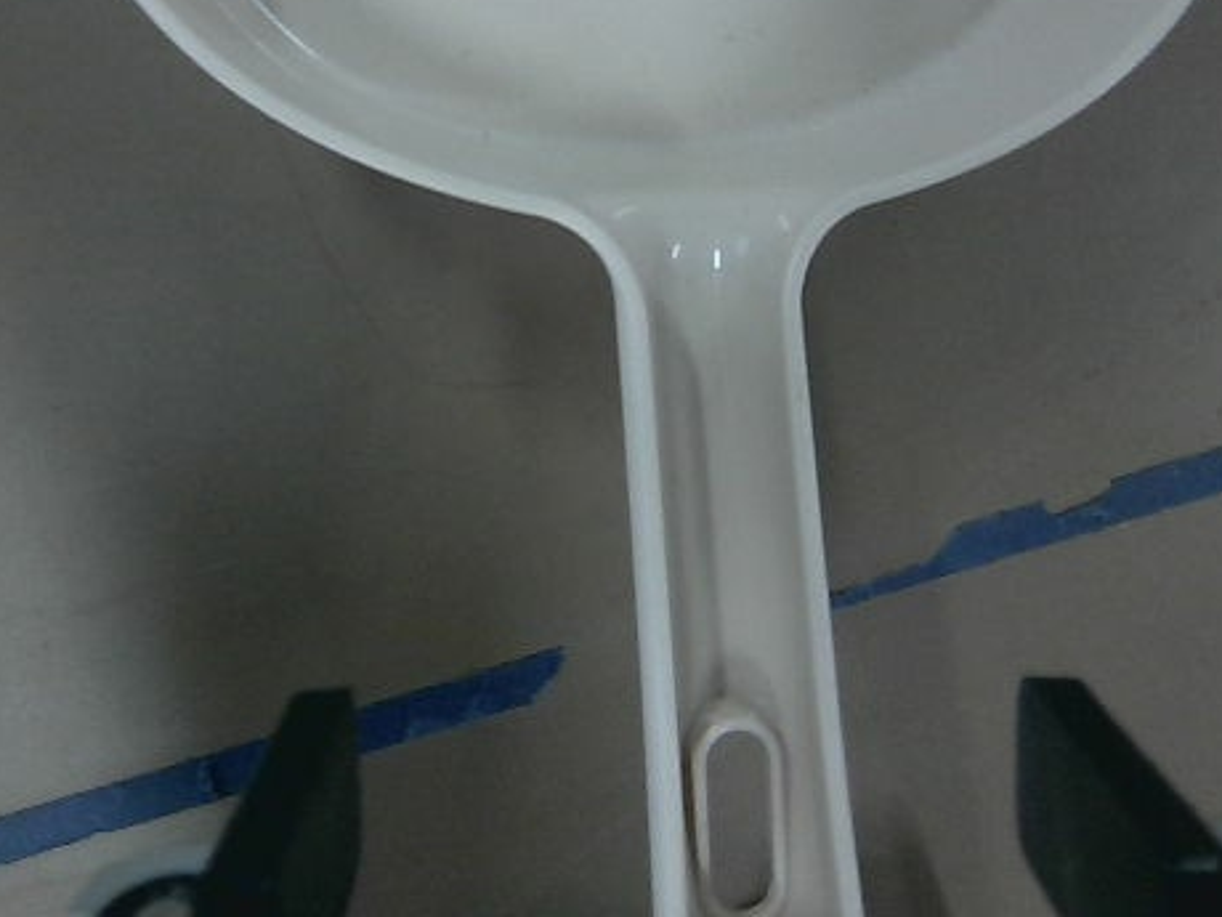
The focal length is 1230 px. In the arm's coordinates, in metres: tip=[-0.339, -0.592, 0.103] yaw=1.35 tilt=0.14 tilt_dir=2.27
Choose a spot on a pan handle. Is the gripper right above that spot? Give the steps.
Pan handle: at (723, 485)
Where the gripper would land: (608, 551)
Error right in the picture: about 0.017 m
Error up in the picture: about 0.022 m
Picture right, in the arm's axes = (cos(yaw), sin(yaw)) = (cos(1.35), sin(1.35)) = (0.219, 0.976)
Picture up, in the arm's axes = (-sin(yaw), cos(yaw)) = (-0.976, 0.219)
Move = error right * picture right + error up * picture up = 0.017 * (0.219, 0.976) + 0.022 * (-0.976, 0.219) = (-0.018, 0.021) m
Goal = tip + move = (-0.339, -0.592) + (-0.018, 0.021) = (-0.357, -0.571) m
Length of the move = sqrt((-0.018)^2 + 0.021^2) = 0.028 m
Lined up (within 0.02 m)? 0.028 >= 0.02, so no
